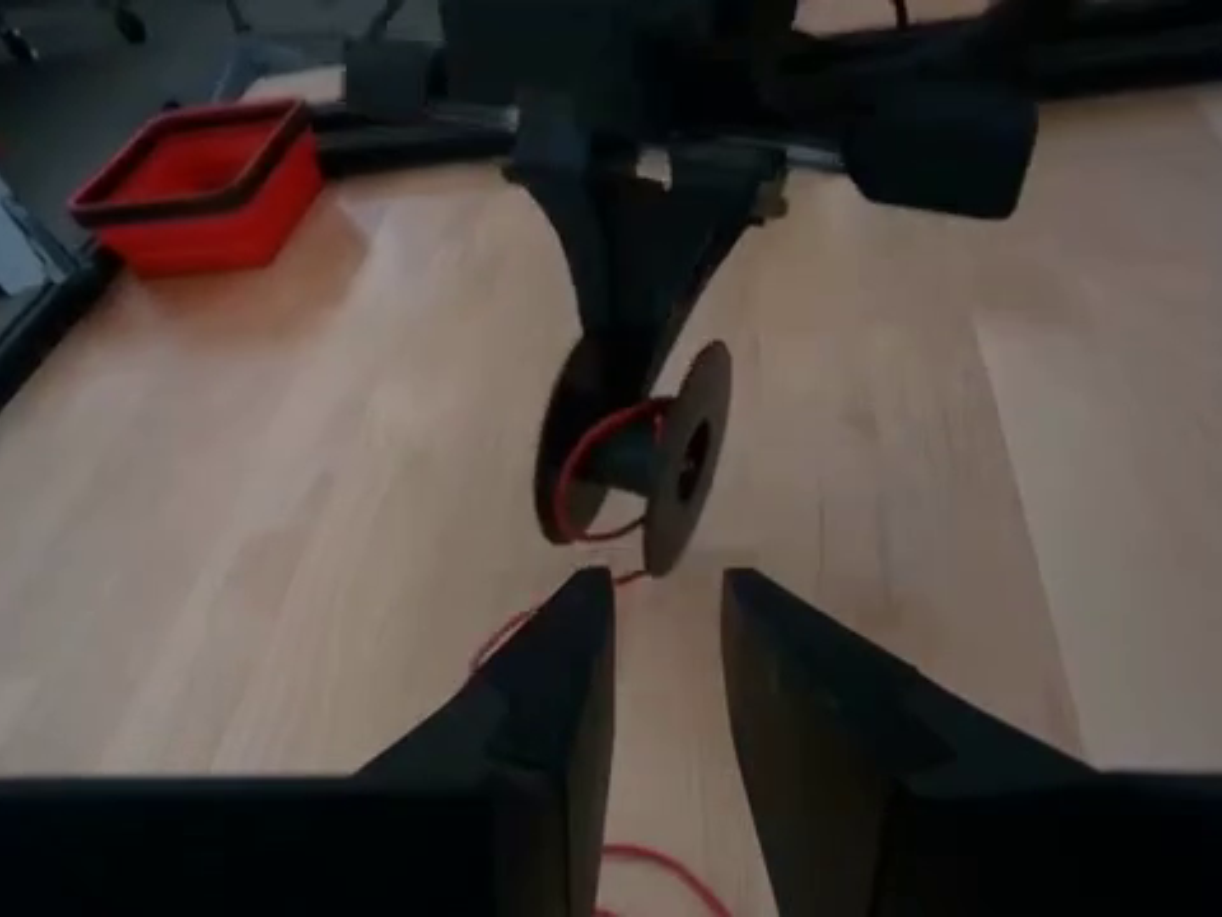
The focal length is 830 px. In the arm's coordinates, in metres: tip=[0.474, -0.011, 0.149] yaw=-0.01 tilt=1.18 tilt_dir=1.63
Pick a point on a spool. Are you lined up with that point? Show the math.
Spool: at (653, 459)
Spot straight below the gripper: below the image
Offset right in the image ≈ -0.005 m
Offset up in the image ≈ 0.098 m
Image right, in the arm's axes = (cos(yaw), sin(yaw)) = (cos(-0.01), sin(-0.01)) = (1.000, -0.010)
Image up, in the arm's axes = (-sin(yaw), cos(yaw)) = (0.010, 1.000)
Move = offset right × image right + offset up × image up = -0.005 × (1.000, -0.010) + 0.098 × (0.010, 1.000) = (-0.004, 0.098) m
New position = tip + move = (0.474, -0.011) + (-0.004, 0.098) = (0.470, 0.087) m
Distance to move = √((-0.004)² + 0.098²) = 0.098 m
Lined up (within 0.02 m)? 0.098 ≥ 0.02, so no
